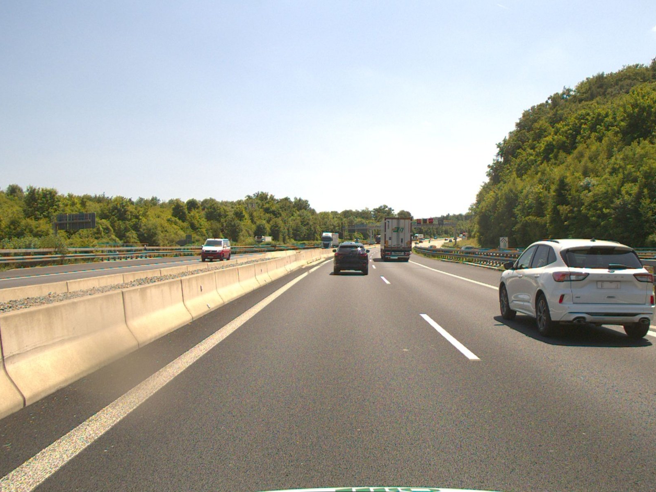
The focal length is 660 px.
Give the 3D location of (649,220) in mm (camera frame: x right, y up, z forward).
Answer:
(33309, 2525, 67410)

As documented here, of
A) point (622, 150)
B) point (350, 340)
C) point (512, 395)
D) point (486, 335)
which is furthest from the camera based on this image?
point (622, 150)

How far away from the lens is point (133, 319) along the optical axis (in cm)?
1004

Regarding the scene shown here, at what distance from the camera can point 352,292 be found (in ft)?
70.0

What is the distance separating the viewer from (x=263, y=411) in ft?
20.3

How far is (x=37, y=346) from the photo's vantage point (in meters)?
6.93

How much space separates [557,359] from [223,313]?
26.7 ft

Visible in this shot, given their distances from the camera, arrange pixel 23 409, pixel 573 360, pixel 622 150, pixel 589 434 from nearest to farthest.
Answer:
pixel 589 434
pixel 23 409
pixel 573 360
pixel 622 150

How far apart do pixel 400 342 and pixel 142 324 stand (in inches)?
160

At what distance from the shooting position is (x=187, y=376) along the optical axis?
25.5ft

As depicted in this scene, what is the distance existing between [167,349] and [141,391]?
2821 mm

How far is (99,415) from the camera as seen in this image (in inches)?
236

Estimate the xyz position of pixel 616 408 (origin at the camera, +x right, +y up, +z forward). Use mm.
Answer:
(2776, -1495, 6276)

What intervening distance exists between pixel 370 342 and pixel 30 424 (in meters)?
5.73

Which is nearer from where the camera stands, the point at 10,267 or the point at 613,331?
the point at 613,331

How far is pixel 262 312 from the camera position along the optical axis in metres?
15.2

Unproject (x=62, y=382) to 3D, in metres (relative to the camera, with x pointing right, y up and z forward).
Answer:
(-2.78, -1.37, 7.06)

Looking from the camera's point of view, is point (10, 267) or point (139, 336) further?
point (10, 267)

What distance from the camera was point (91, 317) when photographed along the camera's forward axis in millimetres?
8391

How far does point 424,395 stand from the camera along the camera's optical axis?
682cm

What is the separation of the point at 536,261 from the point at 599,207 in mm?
69382

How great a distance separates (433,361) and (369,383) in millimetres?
1733

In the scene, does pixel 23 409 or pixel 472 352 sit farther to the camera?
pixel 472 352
